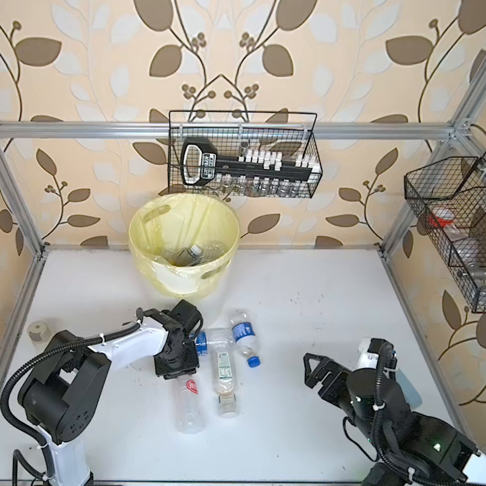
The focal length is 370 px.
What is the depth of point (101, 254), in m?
1.218
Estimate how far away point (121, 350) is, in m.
0.557
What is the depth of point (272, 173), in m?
0.837
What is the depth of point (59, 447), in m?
0.511
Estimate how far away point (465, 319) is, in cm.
91.8
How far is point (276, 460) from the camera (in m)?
0.817
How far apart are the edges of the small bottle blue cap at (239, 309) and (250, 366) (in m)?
0.161
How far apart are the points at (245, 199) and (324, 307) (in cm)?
39.9
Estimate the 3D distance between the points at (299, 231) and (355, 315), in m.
0.331
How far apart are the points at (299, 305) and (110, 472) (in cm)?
67.4
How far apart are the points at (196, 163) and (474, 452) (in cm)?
73.0
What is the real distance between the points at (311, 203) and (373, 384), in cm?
71.9
